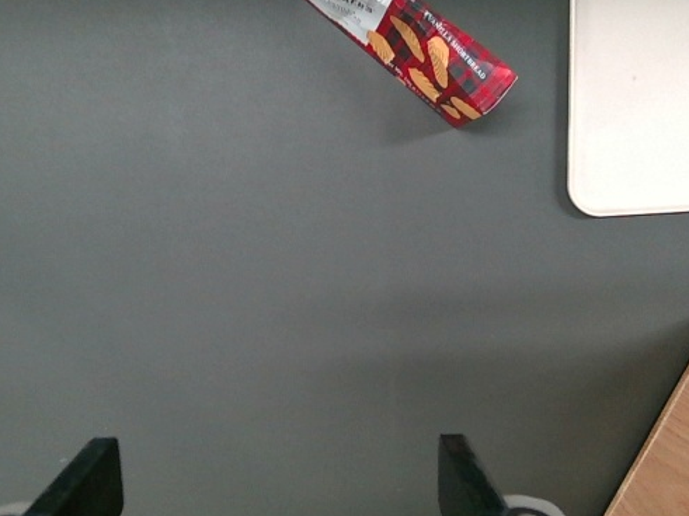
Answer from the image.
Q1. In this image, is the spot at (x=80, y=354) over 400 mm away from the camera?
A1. Yep.

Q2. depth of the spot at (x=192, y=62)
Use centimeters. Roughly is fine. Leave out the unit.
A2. 54

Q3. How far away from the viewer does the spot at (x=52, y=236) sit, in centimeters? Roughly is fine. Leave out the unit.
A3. 56

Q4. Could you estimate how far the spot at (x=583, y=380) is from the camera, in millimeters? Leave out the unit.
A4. 606

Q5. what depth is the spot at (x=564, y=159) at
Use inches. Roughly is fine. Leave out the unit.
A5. 22

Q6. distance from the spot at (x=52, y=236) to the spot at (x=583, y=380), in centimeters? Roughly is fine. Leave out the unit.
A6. 59

